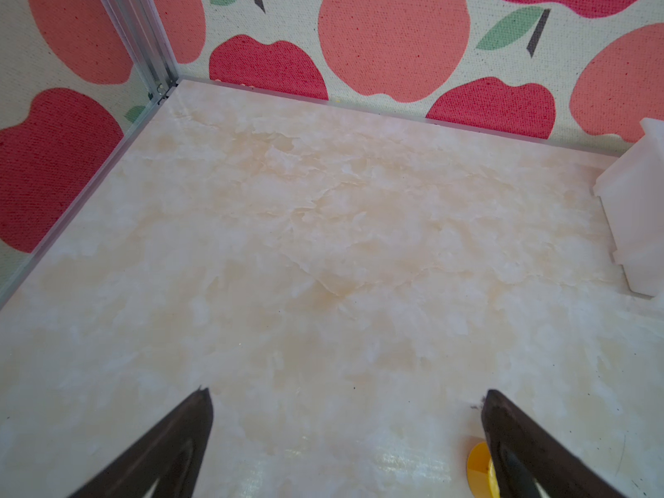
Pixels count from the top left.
**Question:** Could you estimate how far point column 447, row 266 is from the camera? (Unit: inches)
**Answer:** about 10.8 in

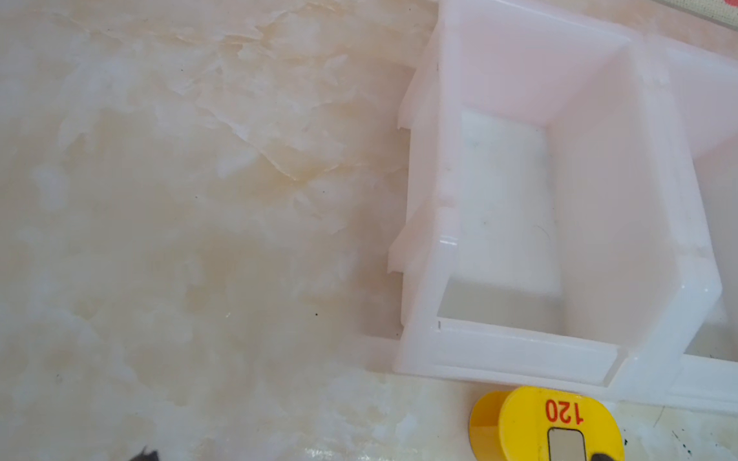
**Question:** Could you estimate how far point column 307, row 345 is from the camera? (Unit: inches)
**Answer:** about 8.6 in

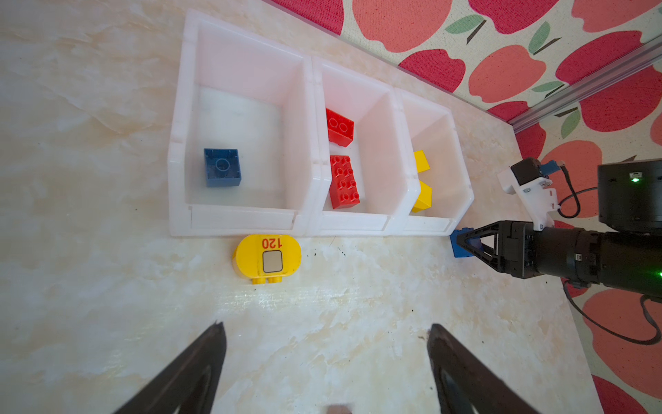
**Question:** Could you estimate how far point column 520, row 339 is from the camera? (Unit: inches)
**Answer:** about 16.1 in

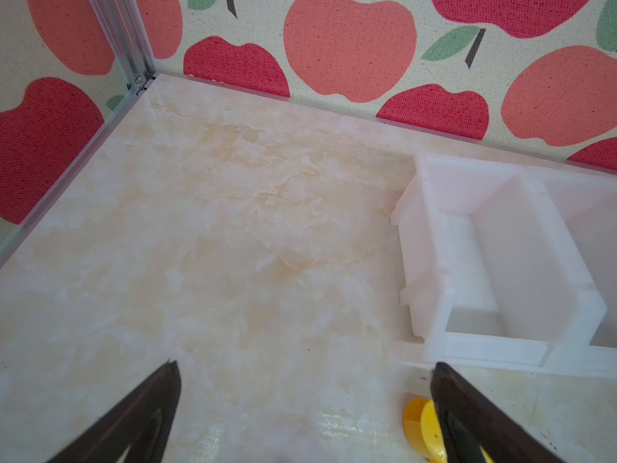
**Question:** Could you estimate how far point column 417, row 164 is from the camera? (Unit: inches)
**Answer:** about 10.1 in

